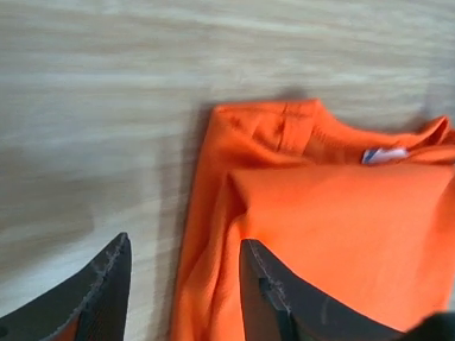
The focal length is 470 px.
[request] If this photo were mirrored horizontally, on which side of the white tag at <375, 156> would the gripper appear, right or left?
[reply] right
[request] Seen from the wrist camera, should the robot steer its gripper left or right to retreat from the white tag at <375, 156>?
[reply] left
